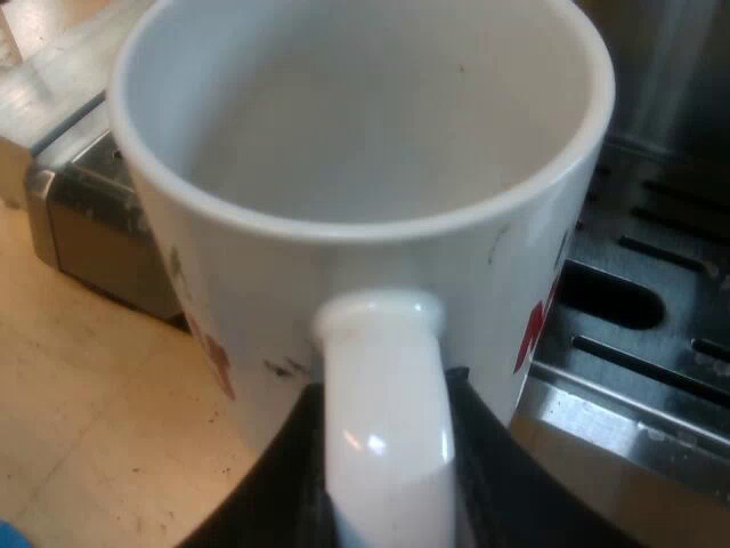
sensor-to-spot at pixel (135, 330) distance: 29.6 centimeters
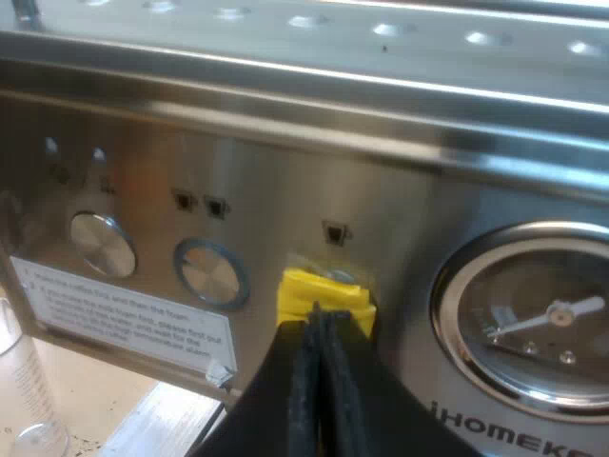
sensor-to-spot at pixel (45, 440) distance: 40.2 centimeters
